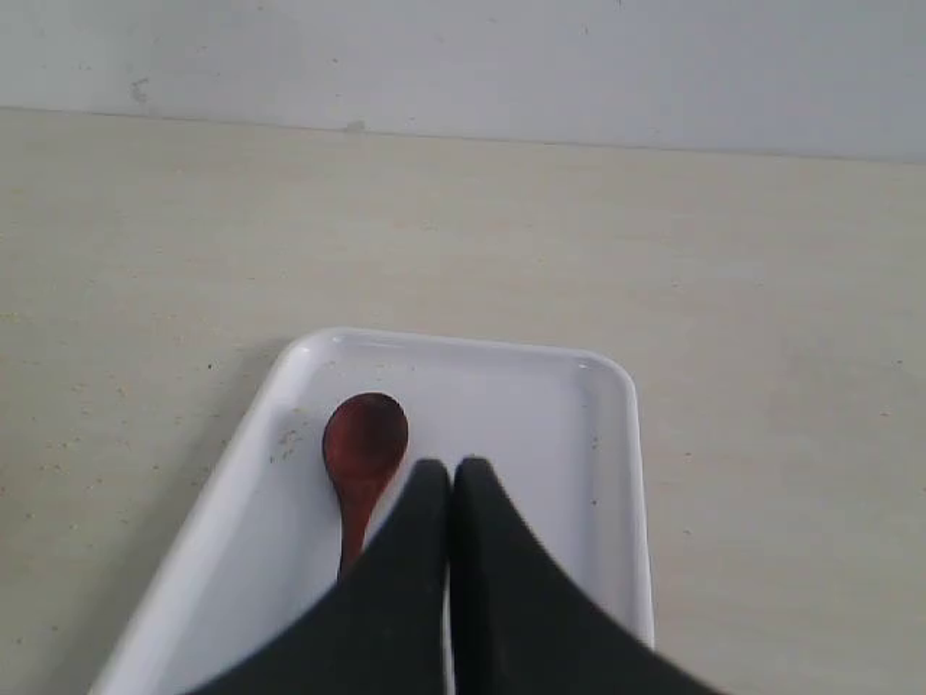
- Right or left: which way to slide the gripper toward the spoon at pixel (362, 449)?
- left
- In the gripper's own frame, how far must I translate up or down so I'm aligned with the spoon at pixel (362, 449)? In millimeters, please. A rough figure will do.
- down: 111 mm
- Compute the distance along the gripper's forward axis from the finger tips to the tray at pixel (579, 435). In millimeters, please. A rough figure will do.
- 231 mm
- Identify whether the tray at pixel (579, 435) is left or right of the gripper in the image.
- right
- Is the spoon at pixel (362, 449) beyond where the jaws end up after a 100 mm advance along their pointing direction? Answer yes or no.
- yes
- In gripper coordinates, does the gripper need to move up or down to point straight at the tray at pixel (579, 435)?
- down
